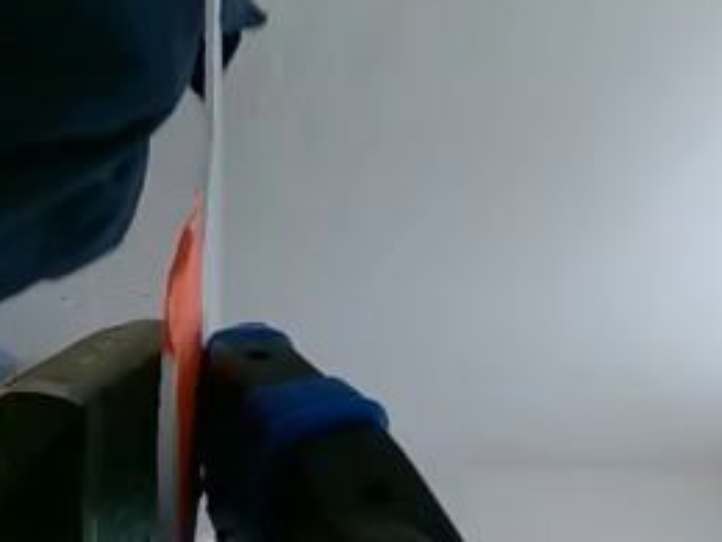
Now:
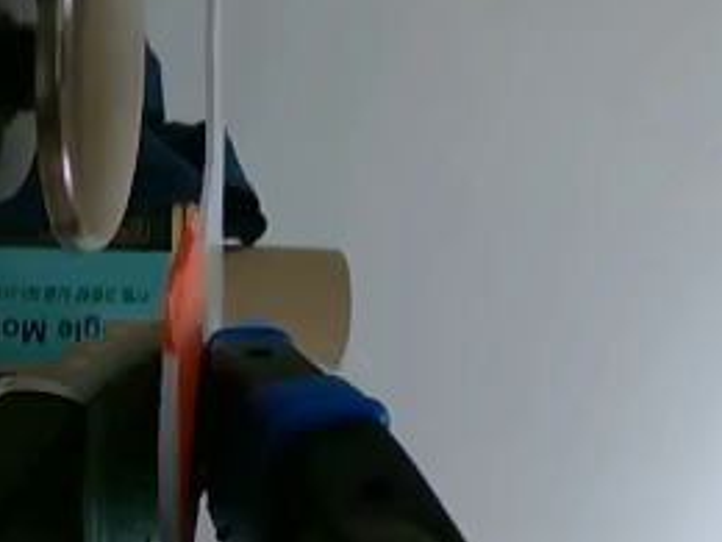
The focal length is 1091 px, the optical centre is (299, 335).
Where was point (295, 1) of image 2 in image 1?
out of view
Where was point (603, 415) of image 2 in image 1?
[620, 28]
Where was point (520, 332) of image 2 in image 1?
out of view
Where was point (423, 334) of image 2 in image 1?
out of view
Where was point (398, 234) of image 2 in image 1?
out of view
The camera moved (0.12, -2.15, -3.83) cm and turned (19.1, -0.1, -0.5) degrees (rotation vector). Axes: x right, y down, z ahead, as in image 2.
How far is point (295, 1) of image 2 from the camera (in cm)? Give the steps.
Same point in image 1: out of view, so can't triangulate
Depth ~ 106.6 cm
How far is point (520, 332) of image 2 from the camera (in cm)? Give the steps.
Same point in image 1: out of view, so can't triangulate
Depth ~ 133.7 cm
